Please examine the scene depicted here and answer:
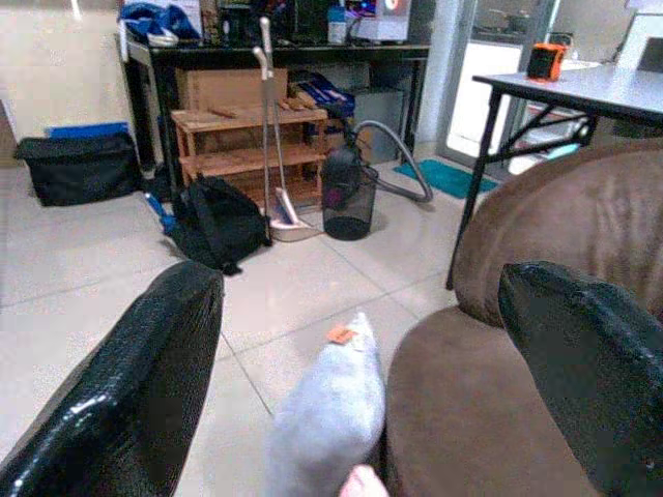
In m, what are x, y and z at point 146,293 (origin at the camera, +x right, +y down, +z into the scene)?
(-0.033, 0.008, 0.075)

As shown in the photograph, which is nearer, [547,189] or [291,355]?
[547,189]

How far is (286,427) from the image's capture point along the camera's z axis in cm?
65.7

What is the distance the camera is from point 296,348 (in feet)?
3.78

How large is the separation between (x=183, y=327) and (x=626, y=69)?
174.2 cm

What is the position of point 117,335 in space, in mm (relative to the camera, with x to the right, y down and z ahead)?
(-33, 14, 64)

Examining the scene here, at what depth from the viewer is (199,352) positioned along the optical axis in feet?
0.27

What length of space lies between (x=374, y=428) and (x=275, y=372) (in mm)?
570

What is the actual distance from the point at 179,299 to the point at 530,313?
0.07m

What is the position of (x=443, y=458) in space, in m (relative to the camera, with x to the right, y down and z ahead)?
(0.135, 0.254, 0.501)

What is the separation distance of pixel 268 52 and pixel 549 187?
3.233 feet

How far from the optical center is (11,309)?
122.6 centimetres

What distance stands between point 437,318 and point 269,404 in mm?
481

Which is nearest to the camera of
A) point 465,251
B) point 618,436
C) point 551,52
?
point 618,436

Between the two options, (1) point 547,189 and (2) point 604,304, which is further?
(1) point 547,189

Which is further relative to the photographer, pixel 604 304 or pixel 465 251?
pixel 465 251

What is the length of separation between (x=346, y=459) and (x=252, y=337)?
2.192 ft

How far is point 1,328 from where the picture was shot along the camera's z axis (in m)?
1.15

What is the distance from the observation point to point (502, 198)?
69.4cm

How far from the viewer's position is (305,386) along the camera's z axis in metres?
0.66

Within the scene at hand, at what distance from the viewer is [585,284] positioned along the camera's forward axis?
0.08 meters

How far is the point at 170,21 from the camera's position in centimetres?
161.3

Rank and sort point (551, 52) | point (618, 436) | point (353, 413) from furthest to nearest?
point (551, 52) > point (353, 413) > point (618, 436)
